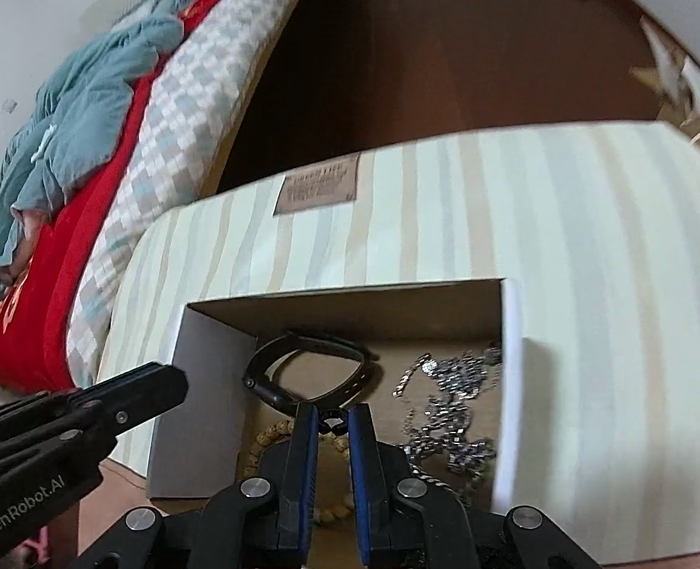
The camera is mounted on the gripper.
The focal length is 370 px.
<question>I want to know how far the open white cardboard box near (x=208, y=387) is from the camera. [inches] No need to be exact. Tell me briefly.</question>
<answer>Its depth is about 8 in.</answer>
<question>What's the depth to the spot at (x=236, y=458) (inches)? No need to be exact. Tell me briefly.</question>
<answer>Maybe 9 in.</answer>
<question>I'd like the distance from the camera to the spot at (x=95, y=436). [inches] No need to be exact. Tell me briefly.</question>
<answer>That's 4 in.</answer>
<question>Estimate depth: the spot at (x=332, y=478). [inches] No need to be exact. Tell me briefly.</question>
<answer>Its depth is about 8 in.</answer>
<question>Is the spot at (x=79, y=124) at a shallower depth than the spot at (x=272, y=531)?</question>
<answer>no</answer>
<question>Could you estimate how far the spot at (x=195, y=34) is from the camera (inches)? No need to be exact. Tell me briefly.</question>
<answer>Roughly 26 in.</answer>
